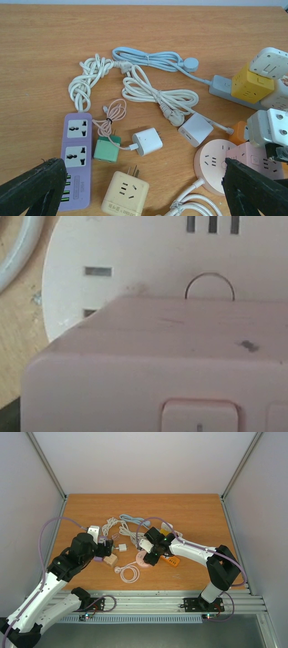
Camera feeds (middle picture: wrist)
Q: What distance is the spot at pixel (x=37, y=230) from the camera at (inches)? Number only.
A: 6.1
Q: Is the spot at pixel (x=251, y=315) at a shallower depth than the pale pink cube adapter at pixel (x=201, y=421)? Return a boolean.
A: False
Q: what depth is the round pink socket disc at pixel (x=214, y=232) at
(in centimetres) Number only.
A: 12.1
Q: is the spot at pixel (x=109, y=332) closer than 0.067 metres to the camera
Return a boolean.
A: False
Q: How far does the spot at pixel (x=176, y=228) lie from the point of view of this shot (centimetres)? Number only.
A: 12.3
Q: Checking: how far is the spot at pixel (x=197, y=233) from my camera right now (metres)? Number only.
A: 0.122
